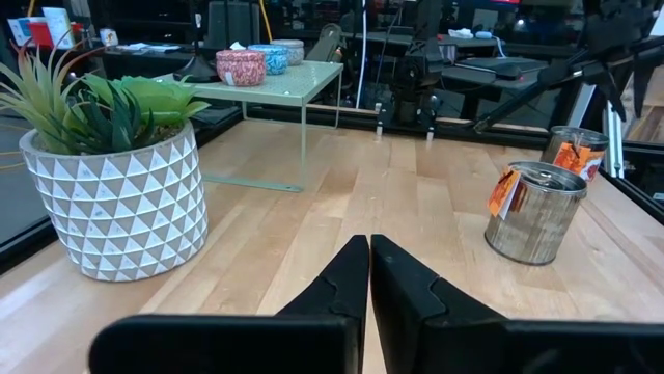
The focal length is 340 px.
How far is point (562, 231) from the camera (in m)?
0.335
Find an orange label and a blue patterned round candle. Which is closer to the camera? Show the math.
Orange label: pixel (503, 190), depth ≈ 35.0 cm
Blue patterned round candle: pixel (275, 52), depth ≈ 51.1 cm
Depths: 35.0 < 51.1
Answer: orange label
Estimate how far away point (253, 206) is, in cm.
42.9
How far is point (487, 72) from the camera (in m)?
1.126
